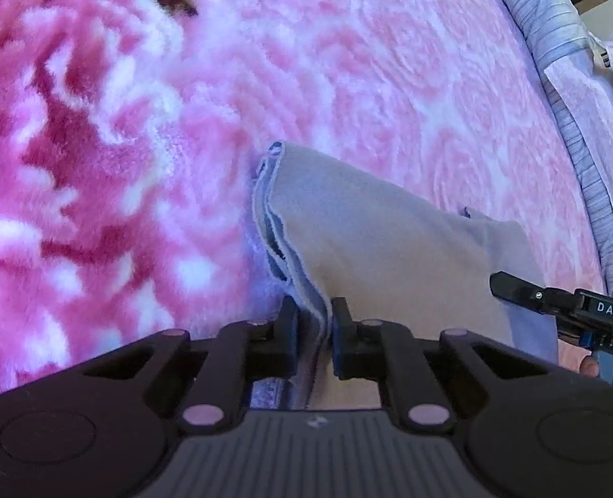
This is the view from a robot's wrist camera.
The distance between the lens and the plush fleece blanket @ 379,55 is 244 mm.
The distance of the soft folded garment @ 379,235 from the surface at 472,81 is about 283 mm.
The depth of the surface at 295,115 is 180 mm.
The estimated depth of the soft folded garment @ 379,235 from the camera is 187 mm.
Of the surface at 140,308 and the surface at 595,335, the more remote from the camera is the surface at 595,335.
